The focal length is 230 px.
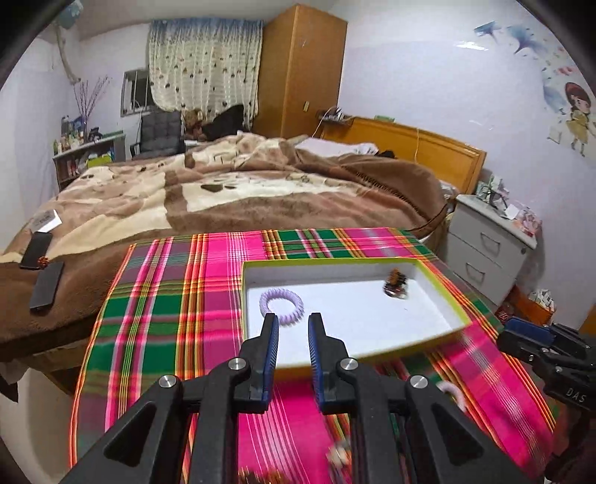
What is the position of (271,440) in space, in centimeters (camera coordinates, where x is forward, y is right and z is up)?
(14.3, -2.0, -14.7)

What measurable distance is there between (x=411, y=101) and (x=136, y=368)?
1.841 meters

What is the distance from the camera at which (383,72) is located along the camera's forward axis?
124.9 cm

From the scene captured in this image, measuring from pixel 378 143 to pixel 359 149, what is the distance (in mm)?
161

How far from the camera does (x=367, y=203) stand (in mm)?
809

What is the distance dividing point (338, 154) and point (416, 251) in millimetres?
1160

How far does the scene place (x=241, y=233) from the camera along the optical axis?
0.408 m

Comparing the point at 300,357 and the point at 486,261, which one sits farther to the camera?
the point at 486,261

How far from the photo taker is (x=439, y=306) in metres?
0.289

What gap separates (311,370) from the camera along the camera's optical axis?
188 mm

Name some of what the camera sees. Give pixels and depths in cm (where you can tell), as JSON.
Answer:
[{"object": "box", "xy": [443, 294], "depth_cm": 28.6}, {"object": "lilac coil hair tie", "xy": [282, 302]}]

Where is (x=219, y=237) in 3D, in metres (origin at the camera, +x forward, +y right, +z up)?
(0.391, -0.134, 0.040)

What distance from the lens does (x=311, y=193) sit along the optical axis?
0.802 metres

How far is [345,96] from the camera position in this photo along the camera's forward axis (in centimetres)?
167.4

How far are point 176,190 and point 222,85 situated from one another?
2.085 m

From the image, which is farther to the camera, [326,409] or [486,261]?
[486,261]

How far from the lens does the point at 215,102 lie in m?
1.959

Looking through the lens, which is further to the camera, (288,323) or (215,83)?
(215,83)
